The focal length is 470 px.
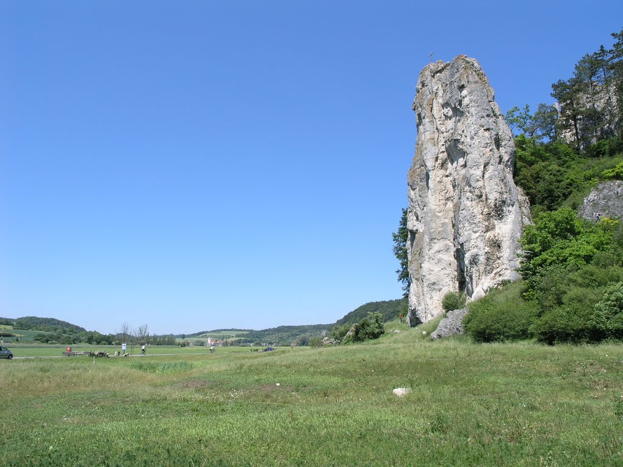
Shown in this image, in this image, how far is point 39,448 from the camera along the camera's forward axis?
967 cm

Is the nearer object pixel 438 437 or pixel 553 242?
pixel 438 437

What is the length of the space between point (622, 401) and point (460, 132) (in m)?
41.6

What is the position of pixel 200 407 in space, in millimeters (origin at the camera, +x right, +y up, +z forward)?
(-3703, -5813, 15773)

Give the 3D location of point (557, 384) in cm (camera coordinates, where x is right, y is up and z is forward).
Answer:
(853, -524, 1639)

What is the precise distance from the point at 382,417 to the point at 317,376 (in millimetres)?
11211

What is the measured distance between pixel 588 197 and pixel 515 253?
8275mm

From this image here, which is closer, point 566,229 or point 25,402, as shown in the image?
point 25,402

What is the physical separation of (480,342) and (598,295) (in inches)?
333

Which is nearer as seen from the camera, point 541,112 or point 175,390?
point 175,390

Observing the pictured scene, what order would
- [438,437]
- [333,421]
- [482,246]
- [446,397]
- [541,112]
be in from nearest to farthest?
[438,437], [333,421], [446,397], [482,246], [541,112]

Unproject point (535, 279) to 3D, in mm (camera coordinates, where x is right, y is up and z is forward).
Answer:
(16160, -3320, 34188)

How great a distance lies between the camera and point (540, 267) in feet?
116

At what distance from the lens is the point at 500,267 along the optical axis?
43.2 m

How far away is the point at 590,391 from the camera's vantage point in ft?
49.0

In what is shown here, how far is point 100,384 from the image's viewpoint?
25250 millimetres

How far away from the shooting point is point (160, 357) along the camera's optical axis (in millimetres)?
55656

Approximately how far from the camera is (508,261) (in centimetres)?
4309

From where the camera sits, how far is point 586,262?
33281 mm

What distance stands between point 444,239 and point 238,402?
4188 centimetres

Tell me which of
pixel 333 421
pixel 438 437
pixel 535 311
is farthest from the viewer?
pixel 535 311

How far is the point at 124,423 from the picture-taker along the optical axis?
12.7 meters

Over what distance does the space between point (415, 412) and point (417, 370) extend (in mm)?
9908
